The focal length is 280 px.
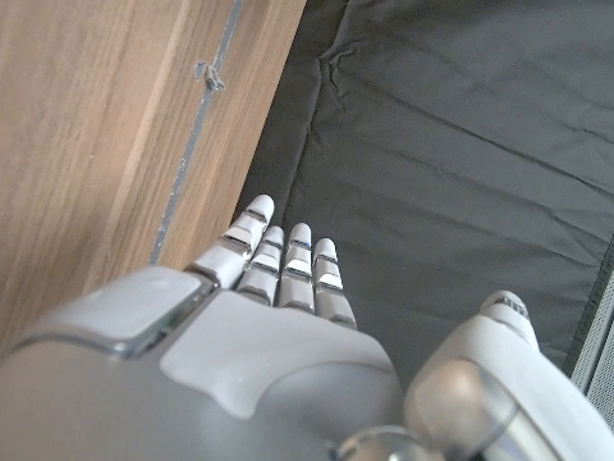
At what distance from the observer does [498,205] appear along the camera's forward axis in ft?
1.899

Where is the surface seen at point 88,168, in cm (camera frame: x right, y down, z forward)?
(-12.9, -3.4, 18.6)

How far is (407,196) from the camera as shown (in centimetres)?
57.4

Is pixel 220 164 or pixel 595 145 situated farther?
pixel 595 145

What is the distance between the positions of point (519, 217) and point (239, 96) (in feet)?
1.981

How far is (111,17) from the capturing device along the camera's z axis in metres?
0.167

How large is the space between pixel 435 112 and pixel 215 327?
2.049 feet

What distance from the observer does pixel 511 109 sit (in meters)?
0.566

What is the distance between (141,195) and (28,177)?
9.5cm

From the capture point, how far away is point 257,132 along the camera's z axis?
1.727 ft

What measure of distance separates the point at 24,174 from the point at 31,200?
0.044 ft

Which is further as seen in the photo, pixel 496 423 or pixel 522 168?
pixel 522 168

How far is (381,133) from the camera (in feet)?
1.852

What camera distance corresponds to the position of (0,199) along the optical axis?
0.144 meters

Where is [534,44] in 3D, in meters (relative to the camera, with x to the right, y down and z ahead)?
(0.475, -0.358, 0.557)

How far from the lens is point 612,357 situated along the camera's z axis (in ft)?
3.325

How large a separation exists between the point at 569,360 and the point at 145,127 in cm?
90.9

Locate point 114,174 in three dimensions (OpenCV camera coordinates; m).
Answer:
(-0.129, -0.034, 0.209)

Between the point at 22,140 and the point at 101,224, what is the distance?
0.259 feet

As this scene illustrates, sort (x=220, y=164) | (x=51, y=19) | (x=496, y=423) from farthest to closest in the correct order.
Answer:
(x=220, y=164)
(x=51, y=19)
(x=496, y=423)

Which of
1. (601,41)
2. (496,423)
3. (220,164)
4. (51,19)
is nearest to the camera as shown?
(496,423)

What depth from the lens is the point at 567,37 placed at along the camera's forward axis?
1.826 feet

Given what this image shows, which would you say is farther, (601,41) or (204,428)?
(601,41)
